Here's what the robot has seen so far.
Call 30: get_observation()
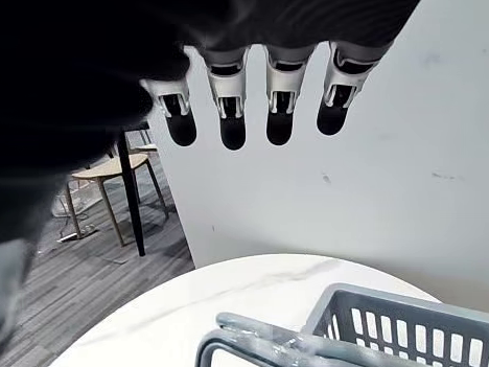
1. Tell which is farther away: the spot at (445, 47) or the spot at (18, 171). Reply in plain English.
I think the spot at (445, 47).
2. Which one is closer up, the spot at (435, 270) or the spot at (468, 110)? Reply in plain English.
That's the spot at (468, 110).
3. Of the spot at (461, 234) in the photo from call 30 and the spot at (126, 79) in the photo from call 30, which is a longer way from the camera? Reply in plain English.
That would be the spot at (461, 234) in the photo from call 30.
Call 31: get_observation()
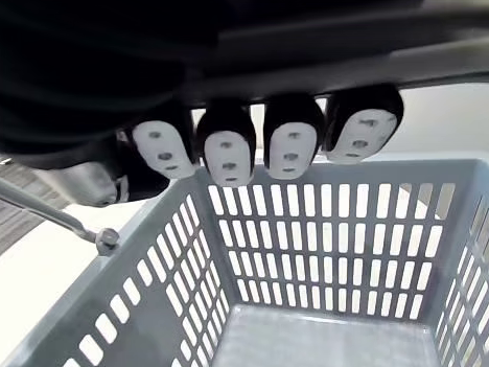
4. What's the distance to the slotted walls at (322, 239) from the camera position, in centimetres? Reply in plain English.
That's 30.3 cm.
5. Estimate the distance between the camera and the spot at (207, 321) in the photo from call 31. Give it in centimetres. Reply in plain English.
29.8 cm, roughly.
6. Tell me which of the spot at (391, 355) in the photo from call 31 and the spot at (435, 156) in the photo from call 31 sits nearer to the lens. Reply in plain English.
The spot at (435, 156) in the photo from call 31 is the nearer one.
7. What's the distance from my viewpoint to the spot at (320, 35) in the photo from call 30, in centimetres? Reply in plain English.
Depth: 7.9 cm.
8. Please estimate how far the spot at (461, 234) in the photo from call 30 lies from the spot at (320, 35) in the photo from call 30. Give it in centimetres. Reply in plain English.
They're about 56.8 cm apart.
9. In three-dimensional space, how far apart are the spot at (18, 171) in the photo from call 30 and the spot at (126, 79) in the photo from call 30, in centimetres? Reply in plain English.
Straight line: 2.7 cm.
